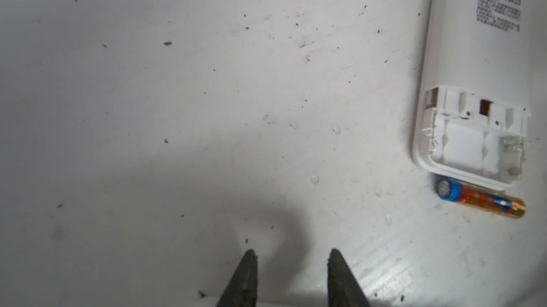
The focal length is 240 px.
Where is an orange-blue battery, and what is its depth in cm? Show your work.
Location: (454, 190)
Edges: (437, 185), (525, 211)
Apparent span = √((525 − 437)² + (211 − 185)²) = 92 px
Real span ≈ 4.4 cm
Distance = focal length × real span / apparent span = 240 × 4.4 / 92 = 11.5 cm
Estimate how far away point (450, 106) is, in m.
0.114
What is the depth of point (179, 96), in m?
0.106
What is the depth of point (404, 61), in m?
0.127
